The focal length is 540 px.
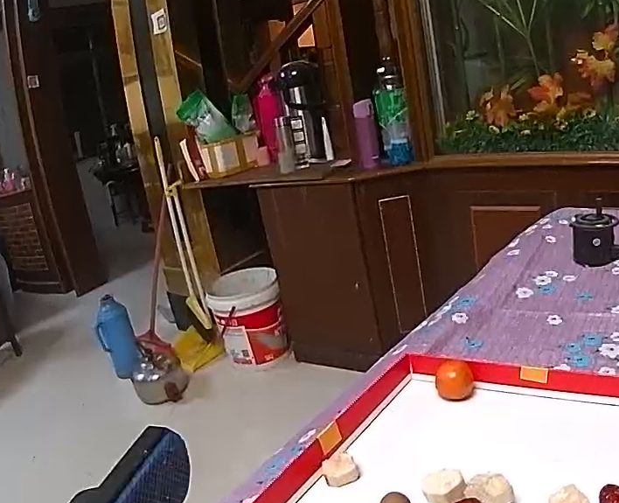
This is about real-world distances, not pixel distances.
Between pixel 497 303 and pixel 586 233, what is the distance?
0.174 m

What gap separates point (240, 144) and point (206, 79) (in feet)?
1.228

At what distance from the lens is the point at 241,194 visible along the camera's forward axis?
7.778 ft

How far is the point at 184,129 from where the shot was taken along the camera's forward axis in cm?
215.0

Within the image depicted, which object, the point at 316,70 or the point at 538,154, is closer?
the point at 538,154

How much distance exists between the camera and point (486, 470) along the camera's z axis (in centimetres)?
35.1

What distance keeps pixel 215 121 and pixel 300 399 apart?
3.641 feet

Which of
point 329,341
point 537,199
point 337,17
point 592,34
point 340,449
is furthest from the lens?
point 329,341

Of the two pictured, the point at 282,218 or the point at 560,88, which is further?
the point at 282,218

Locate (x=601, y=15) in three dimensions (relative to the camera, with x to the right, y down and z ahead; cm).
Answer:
(78.7, -68.4, 125.4)

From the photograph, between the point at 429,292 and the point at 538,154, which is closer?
the point at 538,154

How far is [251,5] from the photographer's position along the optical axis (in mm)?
5410

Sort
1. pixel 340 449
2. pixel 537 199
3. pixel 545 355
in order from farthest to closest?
pixel 537 199, pixel 545 355, pixel 340 449

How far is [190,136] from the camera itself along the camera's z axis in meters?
2.135

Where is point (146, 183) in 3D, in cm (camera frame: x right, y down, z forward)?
(-75.9, -31.2, 240.3)

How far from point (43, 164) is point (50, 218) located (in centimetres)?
38.2

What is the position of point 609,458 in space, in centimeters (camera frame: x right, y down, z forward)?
(21.2, 15.1, 32.4)

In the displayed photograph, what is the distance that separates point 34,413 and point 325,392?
1352 millimetres

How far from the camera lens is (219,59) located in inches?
89.86

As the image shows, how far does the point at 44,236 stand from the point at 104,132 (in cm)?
177.3

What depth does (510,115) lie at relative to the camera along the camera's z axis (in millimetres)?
1518

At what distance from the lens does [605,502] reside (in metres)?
0.275

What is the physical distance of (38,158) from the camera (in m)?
3.411
